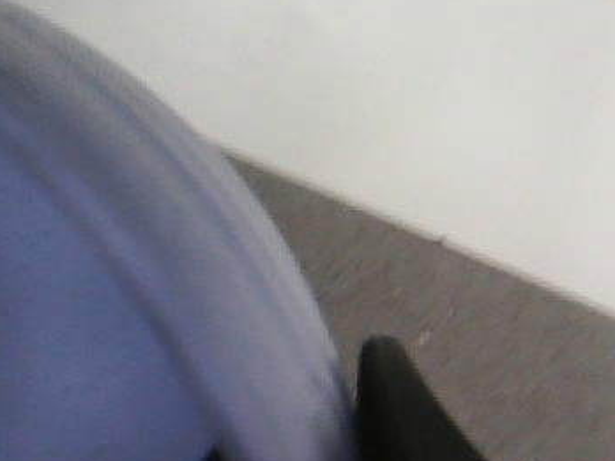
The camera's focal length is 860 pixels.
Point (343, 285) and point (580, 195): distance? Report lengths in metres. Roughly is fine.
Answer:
0.14m
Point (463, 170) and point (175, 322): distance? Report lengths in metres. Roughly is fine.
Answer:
0.38m
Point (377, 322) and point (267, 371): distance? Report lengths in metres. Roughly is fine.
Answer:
0.34m
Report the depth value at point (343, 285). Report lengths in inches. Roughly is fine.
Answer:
17in
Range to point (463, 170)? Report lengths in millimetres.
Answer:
449mm
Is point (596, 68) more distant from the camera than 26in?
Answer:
no
